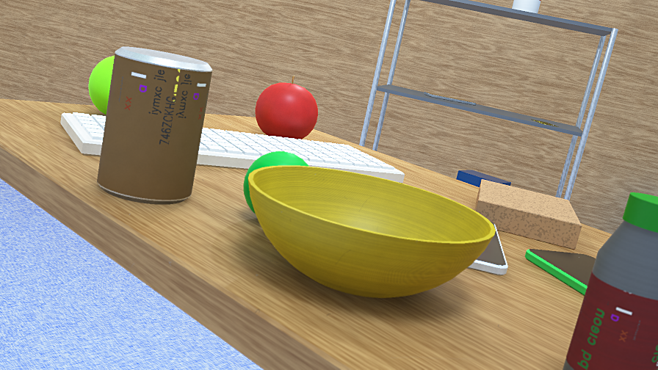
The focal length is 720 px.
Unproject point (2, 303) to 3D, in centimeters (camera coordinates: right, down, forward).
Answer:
(-105.9, 38.5, 232.2)

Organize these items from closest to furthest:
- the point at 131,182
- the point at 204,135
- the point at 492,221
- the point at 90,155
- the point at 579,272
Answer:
the point at 131,182 < the point at 579,272 < the point at 90,155 < the point at 492,221 < the point at 204,135

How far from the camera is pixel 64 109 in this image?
2.776ft

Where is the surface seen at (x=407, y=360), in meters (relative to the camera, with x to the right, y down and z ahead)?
(0.041, 0.090, 0.369)

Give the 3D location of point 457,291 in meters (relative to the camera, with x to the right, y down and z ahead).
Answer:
(0.088, 0.073, 0.494)

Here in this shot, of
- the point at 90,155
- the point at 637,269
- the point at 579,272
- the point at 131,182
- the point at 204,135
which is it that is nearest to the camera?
the point at 637,269

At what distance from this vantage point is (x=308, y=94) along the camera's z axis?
3.038ft

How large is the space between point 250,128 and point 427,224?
1.702 ft

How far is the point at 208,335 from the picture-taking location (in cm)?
239.9

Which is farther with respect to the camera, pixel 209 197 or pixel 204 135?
pixel 204 135

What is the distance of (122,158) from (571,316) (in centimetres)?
34.2

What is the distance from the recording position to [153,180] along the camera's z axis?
0.537 meters

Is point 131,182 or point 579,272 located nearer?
point 131,182

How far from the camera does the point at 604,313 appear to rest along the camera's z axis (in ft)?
1.148

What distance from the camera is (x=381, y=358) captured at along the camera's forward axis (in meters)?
0.365

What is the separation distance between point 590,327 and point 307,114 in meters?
0.601

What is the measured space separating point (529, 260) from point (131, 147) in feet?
1.114

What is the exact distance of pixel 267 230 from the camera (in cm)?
43.6

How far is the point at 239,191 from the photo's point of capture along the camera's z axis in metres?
0.639

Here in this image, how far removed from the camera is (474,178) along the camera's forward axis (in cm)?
231.6

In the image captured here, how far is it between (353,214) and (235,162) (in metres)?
0.219

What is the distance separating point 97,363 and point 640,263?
1.987 metres

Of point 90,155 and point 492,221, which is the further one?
point 492,221
